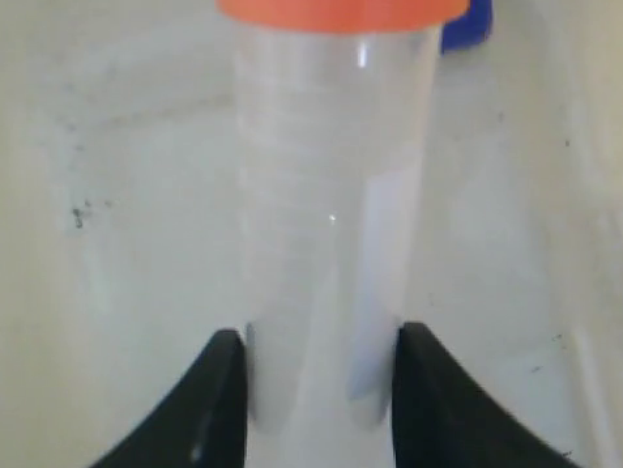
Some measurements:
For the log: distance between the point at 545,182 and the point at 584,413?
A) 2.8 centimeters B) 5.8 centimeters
B
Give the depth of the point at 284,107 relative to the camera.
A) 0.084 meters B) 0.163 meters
A
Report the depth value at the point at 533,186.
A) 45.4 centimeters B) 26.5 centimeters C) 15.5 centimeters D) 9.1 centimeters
C
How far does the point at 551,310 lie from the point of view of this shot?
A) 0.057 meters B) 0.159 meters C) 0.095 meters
B
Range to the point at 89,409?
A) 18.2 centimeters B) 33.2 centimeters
A
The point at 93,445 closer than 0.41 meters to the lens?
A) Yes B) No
A
